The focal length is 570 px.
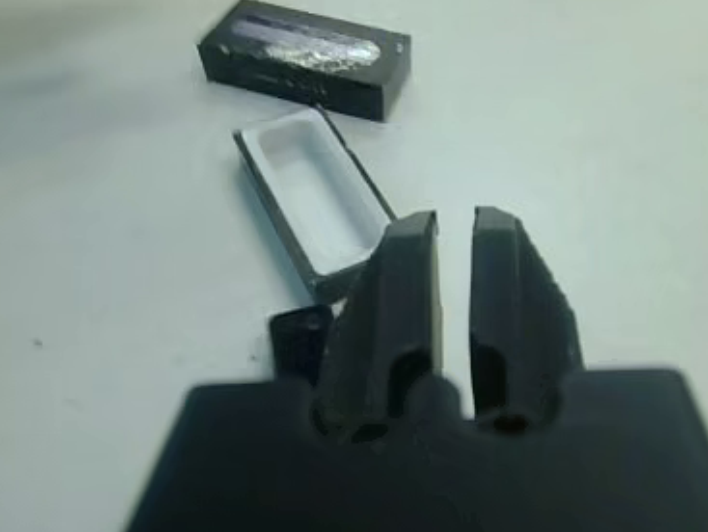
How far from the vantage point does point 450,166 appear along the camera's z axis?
1.020 feet

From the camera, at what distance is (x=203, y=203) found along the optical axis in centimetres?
30.5

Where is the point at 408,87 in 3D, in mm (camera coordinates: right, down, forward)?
(33, -111, 352)

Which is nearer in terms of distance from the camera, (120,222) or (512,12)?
(120,222)

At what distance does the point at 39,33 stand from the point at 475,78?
277 millimetres

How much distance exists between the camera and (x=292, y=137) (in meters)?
0.31

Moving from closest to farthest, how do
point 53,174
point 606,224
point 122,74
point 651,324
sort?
point 651,324 → point 606,224 → point 53,174 → point 122,74

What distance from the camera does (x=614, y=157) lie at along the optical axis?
1.012 feet

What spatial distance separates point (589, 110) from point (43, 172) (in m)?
0.30

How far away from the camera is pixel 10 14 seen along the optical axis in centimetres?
40.7

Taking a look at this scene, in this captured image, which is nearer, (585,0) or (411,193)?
(411,193)

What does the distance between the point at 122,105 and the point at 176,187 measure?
0.08 m

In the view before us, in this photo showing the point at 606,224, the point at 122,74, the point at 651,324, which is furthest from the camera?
the point at 122,74

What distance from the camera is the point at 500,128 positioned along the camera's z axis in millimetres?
327

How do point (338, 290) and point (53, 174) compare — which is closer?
point (338, 290)

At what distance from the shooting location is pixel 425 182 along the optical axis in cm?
30.6

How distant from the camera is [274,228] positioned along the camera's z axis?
11.40 inches

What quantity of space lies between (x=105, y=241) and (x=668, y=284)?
27.0 centimetres

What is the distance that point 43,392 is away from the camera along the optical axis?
0.825ft

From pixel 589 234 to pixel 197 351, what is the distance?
193 mm

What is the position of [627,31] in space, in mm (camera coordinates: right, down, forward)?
(193, -168, 378)

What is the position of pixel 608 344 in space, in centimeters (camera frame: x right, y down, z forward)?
(11.3, 3.5, 24.3)

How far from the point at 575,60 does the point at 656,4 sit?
0.11 metres
